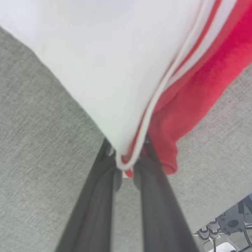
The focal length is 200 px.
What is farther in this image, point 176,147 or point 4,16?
point 176,147

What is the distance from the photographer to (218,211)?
0.183 meters

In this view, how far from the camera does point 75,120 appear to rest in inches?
5.21

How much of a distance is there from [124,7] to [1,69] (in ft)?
0.260

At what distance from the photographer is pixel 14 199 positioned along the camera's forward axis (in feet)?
0.531

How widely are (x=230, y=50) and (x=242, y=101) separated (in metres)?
0.039

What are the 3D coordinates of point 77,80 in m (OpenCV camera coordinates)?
(-0.027, -0.026, 0.116)

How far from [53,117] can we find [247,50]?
0.408 feet

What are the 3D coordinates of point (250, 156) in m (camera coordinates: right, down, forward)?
(0.099, 0.025, 0.155)

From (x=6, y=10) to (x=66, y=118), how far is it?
0.067m

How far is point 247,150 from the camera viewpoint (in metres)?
0.152

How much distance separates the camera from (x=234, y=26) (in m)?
0.103

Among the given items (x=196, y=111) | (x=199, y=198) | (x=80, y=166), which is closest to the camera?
(x=196, y=111)

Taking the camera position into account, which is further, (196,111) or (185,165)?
(185,165)

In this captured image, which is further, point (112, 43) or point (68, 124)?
point (68, 124)

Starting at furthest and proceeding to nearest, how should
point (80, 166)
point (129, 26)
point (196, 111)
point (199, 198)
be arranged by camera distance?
1. point (199, 198)
2. point (80, 166)
3. point (196, 111)
4. point (129, 26)

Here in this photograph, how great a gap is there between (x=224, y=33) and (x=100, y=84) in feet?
0.242

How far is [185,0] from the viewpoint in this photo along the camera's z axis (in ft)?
0.314

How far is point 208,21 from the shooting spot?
0.100m

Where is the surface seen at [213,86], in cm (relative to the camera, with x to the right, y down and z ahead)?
(5.3, -2.4, 11.9)

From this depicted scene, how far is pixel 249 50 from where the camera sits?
4.36 inches

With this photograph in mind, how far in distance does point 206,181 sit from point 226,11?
12.4 cm

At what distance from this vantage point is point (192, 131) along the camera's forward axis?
0.458ft
